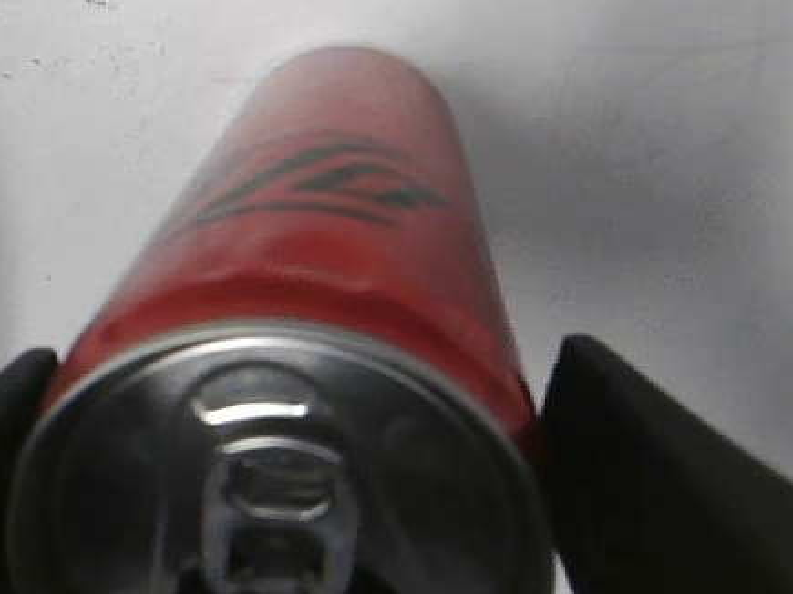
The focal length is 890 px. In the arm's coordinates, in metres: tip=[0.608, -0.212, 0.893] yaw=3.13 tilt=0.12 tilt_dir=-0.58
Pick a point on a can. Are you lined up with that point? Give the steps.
Can: pixel (274, 492)
Going straight down, the gripper lands at: (308, 415)
Gap right in the picture ≈ 0.000 m
Gap up in the picture ≈ 0.013 m (measured parallel to the ground, though from here the point appears below the landing spot)
Picture right, in the arm's axes = (cos(yaw), sin(yaw)) = (cos(3.13), sin(3.13)) = (-1.000, 0.012)
Picture up, in the arm's axes = (-sin(yaw), cos(yaw)) = (-0.012, -1.000)
Move = gap right × picture right + gap up × picture up = 0.000 × (-1.000, 0.012) + 0.013 × (-0.012, -1.000) = (0.000, -0.013) m
New position = tip + move = (0.608, -0.212) + (0.000, -0.013) = (0.608, -0.225) m
Length of the move = √(0.000² + (-0.013)²) = 0.013 m
Lined up (within 0.02 m)? 0.013 < 0.02, so yes
